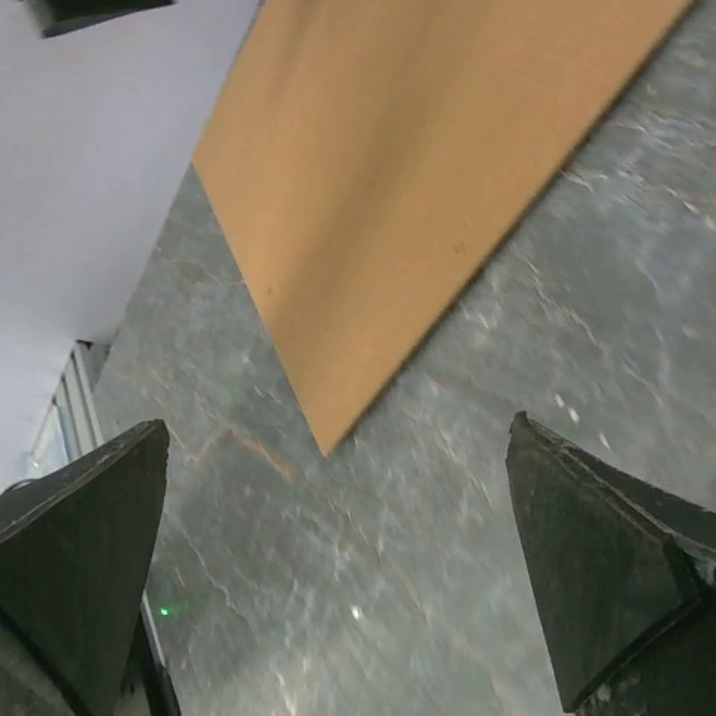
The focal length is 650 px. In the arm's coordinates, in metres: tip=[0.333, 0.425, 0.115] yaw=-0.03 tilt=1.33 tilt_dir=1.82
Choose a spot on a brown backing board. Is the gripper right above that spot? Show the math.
Brown backing board: at (404, 111)
Where the gripper would land: (566, 475)
Offset right in the image ~ -0.058 m
Offset up in the image ~ 0.179 m
Image right, in the arm's axes = (cos(yaw), sin(yaw)) = (cos(-0.03), sin(-0.03)) = (1.000, -0.030)
Image up, in the arm's axes = (-sin(yaw), cos(yaw)) = (0.030, 1.000)
Move = offset right * image right + offset up * image up = -0.058 * (1.000, -0.030) + 0.179 * (0.030, 1.000) = (-0.053, 0.181) m
Target = tip + move = (0.333, 0.425) + (-0.053, 0.181) = (0.280, 0.606) m
Length of the move = sqrt((-0.053)**2 + 0.181**2) = 0.189 m
Lined up (within 0.02 m)? 0.189 >= 0.02, so no
